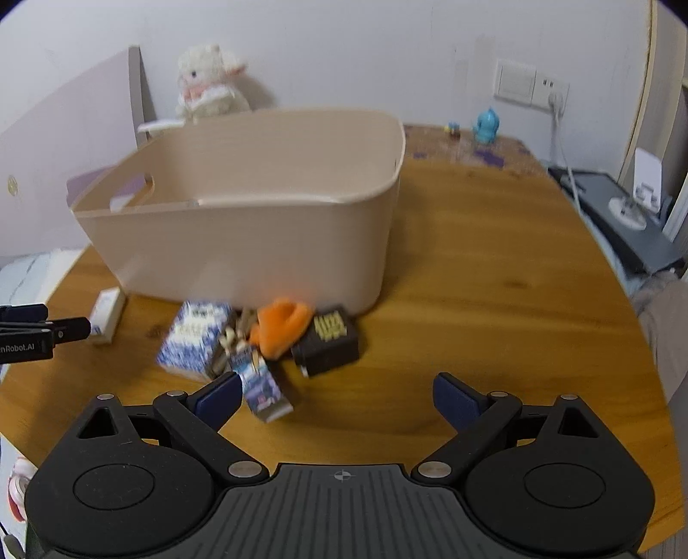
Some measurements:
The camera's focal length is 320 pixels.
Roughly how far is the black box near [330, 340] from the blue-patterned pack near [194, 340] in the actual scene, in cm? Around 10.7 cm.
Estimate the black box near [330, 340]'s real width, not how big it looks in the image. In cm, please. 4.8 cm
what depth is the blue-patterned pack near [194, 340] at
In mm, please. That's 227 mm.
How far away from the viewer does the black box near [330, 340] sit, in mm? Somewhere near 213 mm.
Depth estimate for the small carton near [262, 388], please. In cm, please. Depth: 19.9 cm.
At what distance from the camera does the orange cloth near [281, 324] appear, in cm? Its depth is about 20.7 cm.
